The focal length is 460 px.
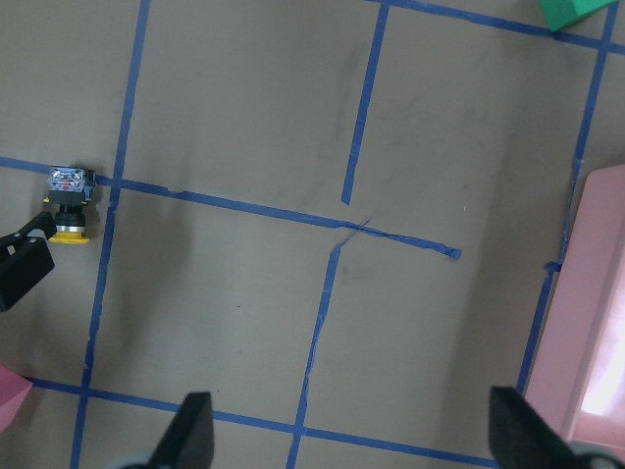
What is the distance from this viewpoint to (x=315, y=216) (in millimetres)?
490

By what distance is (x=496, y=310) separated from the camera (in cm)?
50.3

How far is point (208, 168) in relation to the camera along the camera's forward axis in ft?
1.589

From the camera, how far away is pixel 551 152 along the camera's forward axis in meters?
0.486

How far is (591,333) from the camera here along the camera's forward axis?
41.8 cm

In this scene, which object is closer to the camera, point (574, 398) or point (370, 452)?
point (574, 398)

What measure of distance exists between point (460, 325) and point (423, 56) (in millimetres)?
292

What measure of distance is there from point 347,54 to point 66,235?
0.343 metres

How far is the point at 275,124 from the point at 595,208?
338 mm

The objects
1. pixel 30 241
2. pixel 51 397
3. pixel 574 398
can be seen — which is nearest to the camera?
pixel 30 241

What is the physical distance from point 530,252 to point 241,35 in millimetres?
385

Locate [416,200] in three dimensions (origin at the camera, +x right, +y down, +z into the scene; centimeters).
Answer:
(11.2, -3.6, 49.0)

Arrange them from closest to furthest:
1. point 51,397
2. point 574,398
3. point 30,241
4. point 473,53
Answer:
point 30,241
point 574,398
point 473,53
point 51,397

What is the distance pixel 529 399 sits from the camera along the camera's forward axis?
501 mm

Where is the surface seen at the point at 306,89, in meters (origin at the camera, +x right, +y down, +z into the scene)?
(-0.006, -0.151, 0.477)

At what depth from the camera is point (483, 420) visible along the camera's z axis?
0.515 meters

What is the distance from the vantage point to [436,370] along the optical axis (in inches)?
20.03

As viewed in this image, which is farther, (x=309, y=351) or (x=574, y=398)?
(x=309, y=351)

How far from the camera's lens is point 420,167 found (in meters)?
0.486

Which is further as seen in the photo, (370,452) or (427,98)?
(370,452)

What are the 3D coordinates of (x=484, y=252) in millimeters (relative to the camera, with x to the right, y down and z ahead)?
(187, 20, 496)

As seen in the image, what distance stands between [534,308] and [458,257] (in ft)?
0.340

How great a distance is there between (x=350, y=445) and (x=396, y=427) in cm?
5.7
